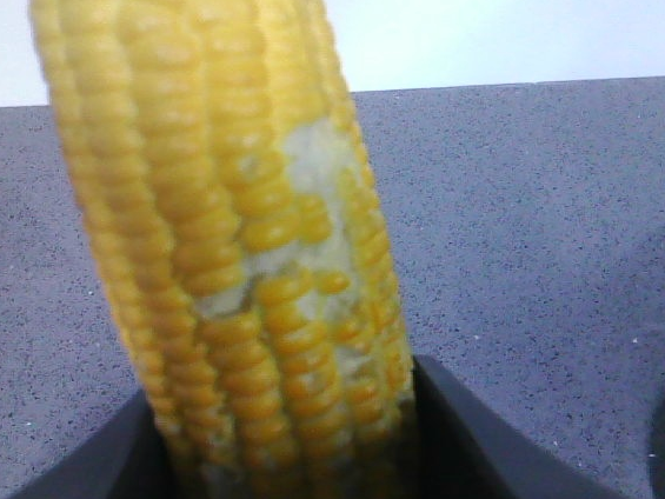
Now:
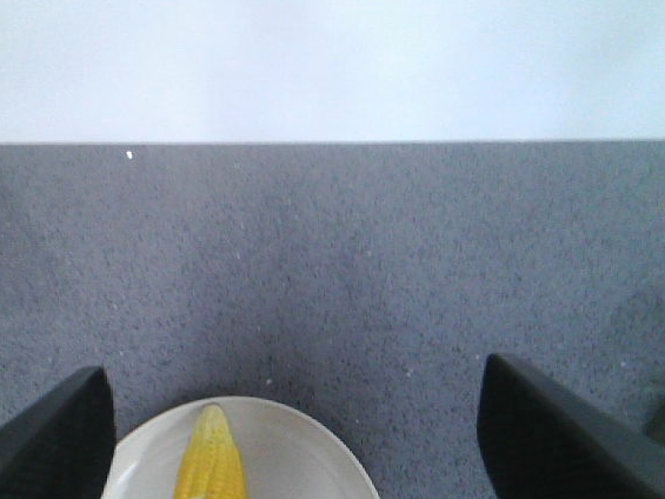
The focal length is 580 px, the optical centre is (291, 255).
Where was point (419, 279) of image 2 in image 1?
[417, 251]
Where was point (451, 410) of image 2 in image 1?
hidden
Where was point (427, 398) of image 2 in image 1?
hidden
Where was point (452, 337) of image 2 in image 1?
[452, 316]
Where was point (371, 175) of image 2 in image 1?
[365, 131]
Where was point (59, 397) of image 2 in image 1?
on the gripper
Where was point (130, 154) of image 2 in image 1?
hidden
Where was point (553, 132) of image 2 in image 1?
[569, 71]
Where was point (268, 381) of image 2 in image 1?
hidden
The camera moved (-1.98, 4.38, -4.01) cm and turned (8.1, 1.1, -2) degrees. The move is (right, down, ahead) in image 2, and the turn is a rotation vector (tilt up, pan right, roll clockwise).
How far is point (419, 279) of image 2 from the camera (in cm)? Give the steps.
Same point in image 1: (417, 251)
Lens distortion: small
With the camera's turn undone = (417, 251) rotated by (-8.1, -1.1, 2) degrees = (405, 338)
Parallax in y = 338 − 279 = 59 px
Pixels from centre = 338 − 255 = 83 px
Depth = (focal length × move down − pixels from centre × move ahead) ÷ parallax = (580 × 4.38 − 83 × (-4.01)) ÷ 59 = (2540.4 − (-332.83)) ÷ 59 = 2873.23 ÷ 59 = 48.7 cm
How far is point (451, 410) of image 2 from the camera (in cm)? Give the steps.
Same point in image 1: hidden, so can't triangulate
Estimated depth ≈ 41.6 cm
